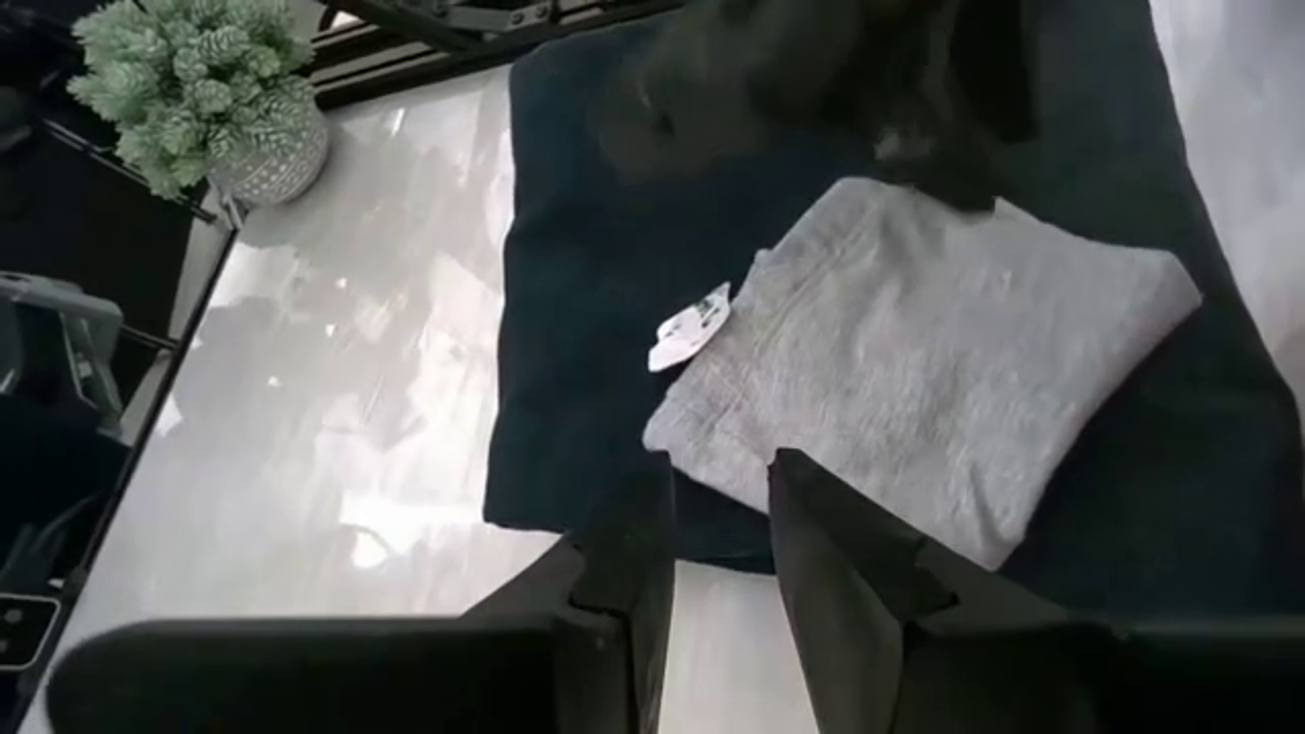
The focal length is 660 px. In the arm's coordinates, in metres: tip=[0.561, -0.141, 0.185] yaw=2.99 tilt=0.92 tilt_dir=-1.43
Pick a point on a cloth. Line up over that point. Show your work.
Cloth: pixel (1167, 529)
Going straight down, the gripper lands at: (839, 620)
Error right in the picture ≈ 0.106 m
Error up in the picture ≈ 0.020 m
Picture right, in the arm's axes = (cos(yaw), sin(yaw)) = (cos(2.99), sin(2.99)) = (-0.989, 0.151)
Picture up, in the arm's axes = (-sin(yaw), cos(yaw)) = (-0.151, -0.989)
Move = error right × picture right + error up × picture up = 0.106 × (-0.989, 0.151) + 0.020 × (-0.151, -0.989) = (-0.108, -0.004) m
New position = tip + move = (0.561, -0.141) + (-0.108, -0.004) = (0.453, -0.145) m
Length of the move = √((-0.108)² + (-0.004)²) = 0.108 m
Lined up to begin with (within 0.02 m)? 0.108 ≥ 0.02, so no
